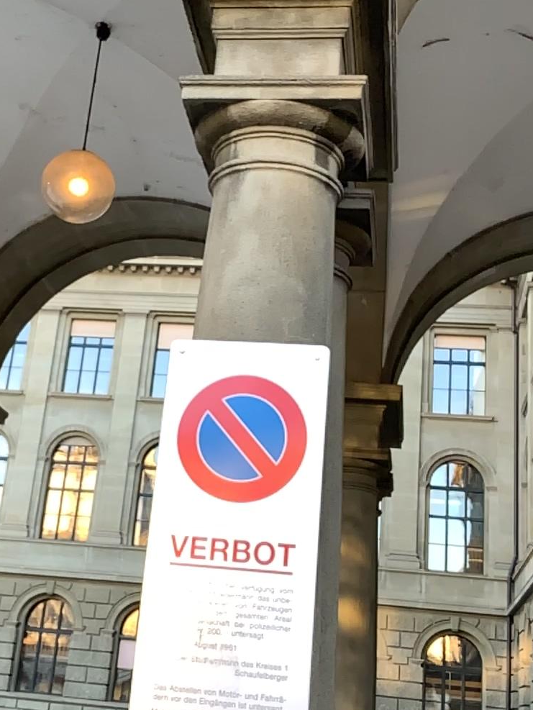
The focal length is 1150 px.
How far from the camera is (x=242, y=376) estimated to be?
281cm

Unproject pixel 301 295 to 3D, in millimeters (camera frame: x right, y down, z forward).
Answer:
(92, -157, 3013)

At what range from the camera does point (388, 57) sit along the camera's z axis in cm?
367

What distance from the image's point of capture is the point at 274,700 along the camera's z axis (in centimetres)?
259

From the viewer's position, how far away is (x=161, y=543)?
107 inches

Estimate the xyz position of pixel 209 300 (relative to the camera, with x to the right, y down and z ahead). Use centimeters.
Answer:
(-15, -15, 306)

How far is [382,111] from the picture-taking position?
144 inches

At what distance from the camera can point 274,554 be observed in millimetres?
2683

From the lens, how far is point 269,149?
3.09 meters

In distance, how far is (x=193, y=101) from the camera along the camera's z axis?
315 centimetres

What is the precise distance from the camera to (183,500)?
2755 mm
